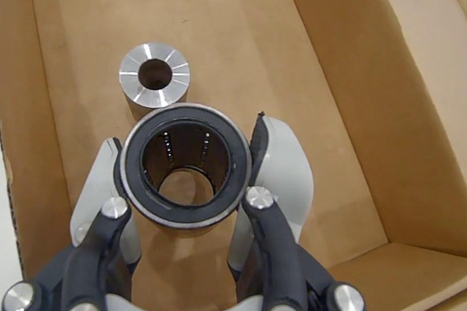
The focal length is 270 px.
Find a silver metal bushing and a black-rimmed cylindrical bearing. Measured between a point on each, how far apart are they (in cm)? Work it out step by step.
Silver metal bushing: pixel (155, 79), depth ~ 15.3 cm
Black-rimmed cylindrical bearing: pixel (185, 174), depth ~ 18.1 cm
Gap in the image plane ~ 5.9 cm
Depth gap = 18.1 - 15.3 = 2.8 cm
Total distance = sqrt(gap in the image plane**2 + depth gap**2) = sqrt(5.9**2 + 2.8**2) = 6.5 cm
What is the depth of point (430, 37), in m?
0.160
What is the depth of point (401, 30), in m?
0.142
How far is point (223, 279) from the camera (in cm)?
16.8
